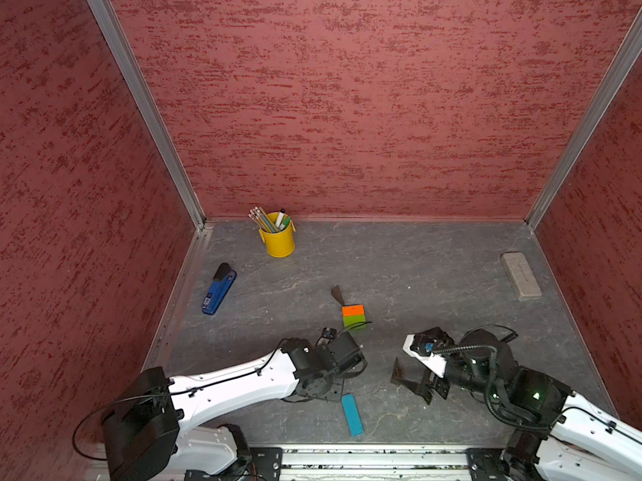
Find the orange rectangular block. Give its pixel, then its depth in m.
(351, 309), 0.977 m
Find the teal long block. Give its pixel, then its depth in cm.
(349, 403), 83.4 cm
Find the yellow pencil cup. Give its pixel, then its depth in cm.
(279, 244), 110.9 cm
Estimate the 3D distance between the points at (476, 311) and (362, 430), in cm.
46.8
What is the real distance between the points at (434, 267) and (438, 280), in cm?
5.1
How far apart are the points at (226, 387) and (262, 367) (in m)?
0.06
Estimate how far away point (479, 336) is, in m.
0.58
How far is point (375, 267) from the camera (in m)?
1.11
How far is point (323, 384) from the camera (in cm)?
59.7
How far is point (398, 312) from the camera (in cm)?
100.8
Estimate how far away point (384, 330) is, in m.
0.97
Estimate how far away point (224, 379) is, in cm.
48.1
